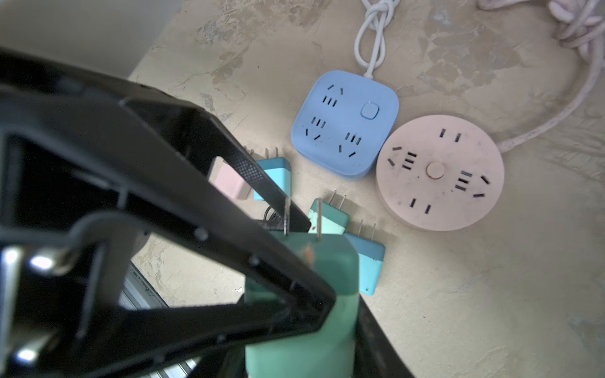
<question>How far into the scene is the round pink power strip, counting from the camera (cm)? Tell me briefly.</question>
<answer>The z-distance from the camera to the round pink power strip is 18.9 cm.</answer>
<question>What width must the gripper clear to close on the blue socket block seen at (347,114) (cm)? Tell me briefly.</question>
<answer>Measured across, the blue socket block seen at (347,114) comes to 9.6 cm.</answer>
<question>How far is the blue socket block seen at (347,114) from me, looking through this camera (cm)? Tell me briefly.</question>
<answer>The depth of the blue socket block seen at (347,114) is 22.2 cm.</answer>
